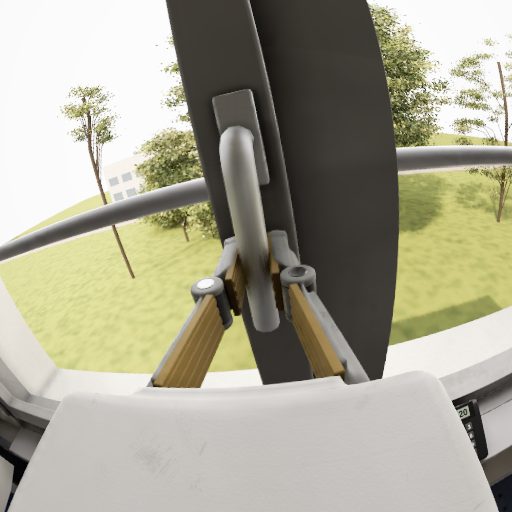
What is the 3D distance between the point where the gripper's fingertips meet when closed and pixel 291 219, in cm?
5.2

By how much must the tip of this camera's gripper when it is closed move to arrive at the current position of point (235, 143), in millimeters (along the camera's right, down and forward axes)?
(-11, -60, -46)

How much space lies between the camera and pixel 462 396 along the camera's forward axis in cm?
39.4

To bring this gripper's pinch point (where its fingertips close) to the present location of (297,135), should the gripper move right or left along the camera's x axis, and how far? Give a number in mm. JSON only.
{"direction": "right", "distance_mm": 35}

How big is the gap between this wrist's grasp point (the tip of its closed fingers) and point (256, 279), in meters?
0.02

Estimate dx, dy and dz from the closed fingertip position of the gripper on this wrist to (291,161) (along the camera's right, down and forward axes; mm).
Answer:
(30, -85, 49)

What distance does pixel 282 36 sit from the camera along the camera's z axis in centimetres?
17.1

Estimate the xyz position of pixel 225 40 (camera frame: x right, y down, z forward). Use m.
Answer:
(-0.022, -0.152, 0.144)

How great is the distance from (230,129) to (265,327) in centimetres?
12.4

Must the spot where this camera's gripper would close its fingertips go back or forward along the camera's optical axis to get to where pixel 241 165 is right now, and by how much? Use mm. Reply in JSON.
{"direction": "back", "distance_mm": 45}

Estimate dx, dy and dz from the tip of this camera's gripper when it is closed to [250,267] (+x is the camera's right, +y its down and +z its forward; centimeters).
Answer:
(-0.4, 0.4, -2.0)

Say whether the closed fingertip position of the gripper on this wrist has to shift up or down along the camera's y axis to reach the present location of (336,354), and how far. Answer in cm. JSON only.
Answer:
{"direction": "down", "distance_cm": 2.8}

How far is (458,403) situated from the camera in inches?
15.99

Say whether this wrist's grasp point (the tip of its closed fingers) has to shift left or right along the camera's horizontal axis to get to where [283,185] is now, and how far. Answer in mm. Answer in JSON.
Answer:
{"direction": "right", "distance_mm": 19}

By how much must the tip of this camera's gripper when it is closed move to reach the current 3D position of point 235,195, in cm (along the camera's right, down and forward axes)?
(-1.1, -3.4, -3.8)

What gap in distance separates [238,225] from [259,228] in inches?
0.45

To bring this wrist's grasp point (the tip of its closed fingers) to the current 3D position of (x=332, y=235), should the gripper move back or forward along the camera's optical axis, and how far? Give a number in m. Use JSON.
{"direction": "forward", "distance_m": 0.078}

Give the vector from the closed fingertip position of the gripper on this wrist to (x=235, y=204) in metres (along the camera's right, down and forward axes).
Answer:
(-0.012, -0.030, -0.035)

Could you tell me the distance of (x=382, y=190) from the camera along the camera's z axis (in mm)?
228

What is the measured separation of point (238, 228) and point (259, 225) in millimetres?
12
